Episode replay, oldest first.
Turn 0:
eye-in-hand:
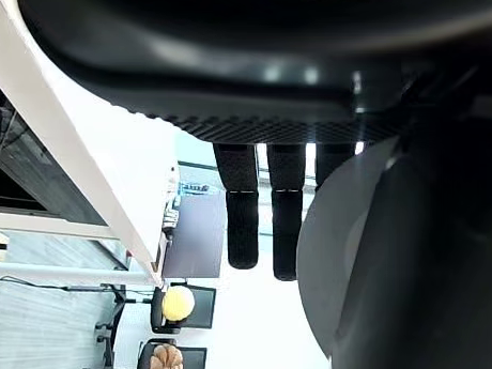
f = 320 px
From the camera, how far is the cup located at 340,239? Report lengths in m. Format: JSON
{"value_m": 0.070}

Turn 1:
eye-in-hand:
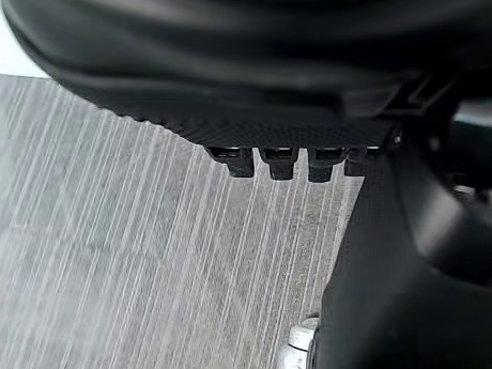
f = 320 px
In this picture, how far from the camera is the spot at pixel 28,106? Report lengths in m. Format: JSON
{"value_m": 0.975}

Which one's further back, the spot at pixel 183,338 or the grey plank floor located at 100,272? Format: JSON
{"value": "grey plank floor located at 100,272"}

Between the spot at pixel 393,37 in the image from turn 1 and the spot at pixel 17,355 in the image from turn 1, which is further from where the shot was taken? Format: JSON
{"value": "spot at pixel 17,355 in the image from turn 1"}

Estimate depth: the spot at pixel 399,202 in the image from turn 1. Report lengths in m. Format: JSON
{"value_m": 0.059}

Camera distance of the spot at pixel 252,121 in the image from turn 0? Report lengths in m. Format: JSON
{"value_m": 0.066}

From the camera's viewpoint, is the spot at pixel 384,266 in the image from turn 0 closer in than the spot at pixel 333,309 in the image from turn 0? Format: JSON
{"value": true}

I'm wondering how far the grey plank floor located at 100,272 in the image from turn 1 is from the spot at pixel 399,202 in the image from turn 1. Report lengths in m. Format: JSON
{"value_m": 0.801}

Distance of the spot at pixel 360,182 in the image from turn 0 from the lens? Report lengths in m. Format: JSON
{"value_m": 0.070}

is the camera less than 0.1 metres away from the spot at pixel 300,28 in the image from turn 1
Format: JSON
{"value": true}

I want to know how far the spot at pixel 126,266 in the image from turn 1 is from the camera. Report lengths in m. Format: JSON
{"value_m": 0.740}

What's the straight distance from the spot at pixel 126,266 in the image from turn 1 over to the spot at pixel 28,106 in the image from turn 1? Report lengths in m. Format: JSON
{"value_m": 0.541}

